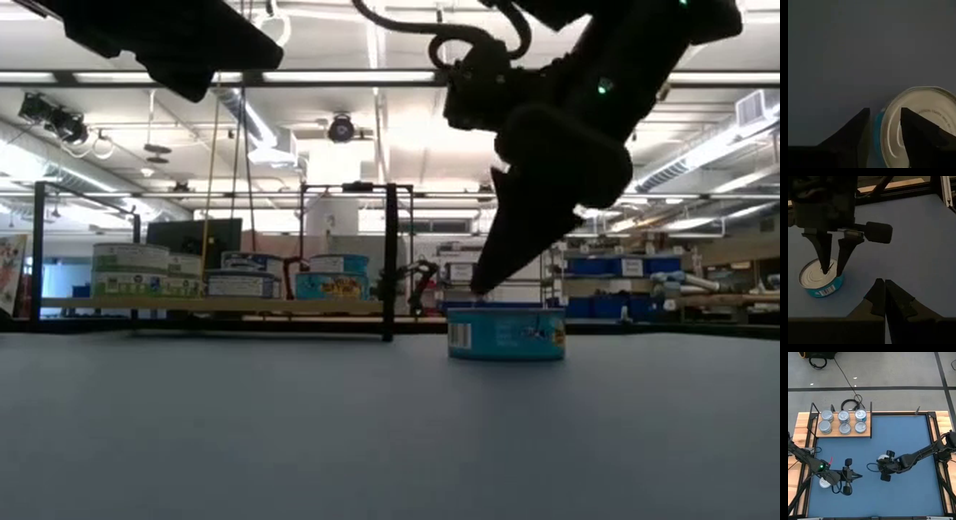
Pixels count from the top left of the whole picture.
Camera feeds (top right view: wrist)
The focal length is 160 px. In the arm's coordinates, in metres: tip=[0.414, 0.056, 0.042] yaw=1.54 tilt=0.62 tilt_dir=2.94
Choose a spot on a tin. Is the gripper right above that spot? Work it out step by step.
Tin: pixel (940, 106)
Where the gripper would land: (881, 115)
Gap right in the image: about 0.052 m
Gap up in the image: about 0.009 m
Image right, in the arm's axes = (cos(yaw), sin(yaw)) = (cos(1.54), sin(1.54)) = (0.031, 1.000)
Image up, in the arm's axes = (-sin(yaw), cos(yaw)) = (-1.000, 0.031)
Move = gap right * image right + gap up * image up = 0.052 * (0.031, 1.000) + 0.009 * (-1.000, 0.031) = (-0.007, 0.052) m
New position = tip + move = (0.414, 0.056) + (-0.007, 0.052) = (0.407, 0.108) m
Length of the move = sqrt((-0.007)^2 + 0.052^2) = 0.052 m
Lined up (within 0.02 m)? 0.052 >= 0.02, so no
